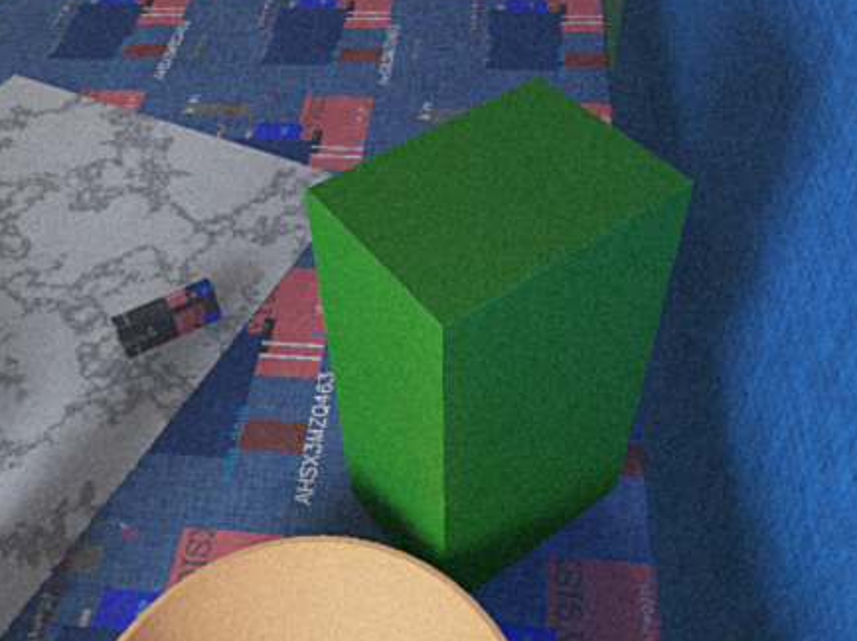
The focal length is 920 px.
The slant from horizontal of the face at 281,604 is 52 degrees.
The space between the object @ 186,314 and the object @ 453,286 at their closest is 140 millimeters.
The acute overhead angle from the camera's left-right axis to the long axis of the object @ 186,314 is 31 degrees.
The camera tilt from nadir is 40 degrees.
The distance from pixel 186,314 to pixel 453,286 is 284 millimeters.
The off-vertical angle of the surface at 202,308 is 0 degrees.
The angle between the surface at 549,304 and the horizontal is 90 degrees.
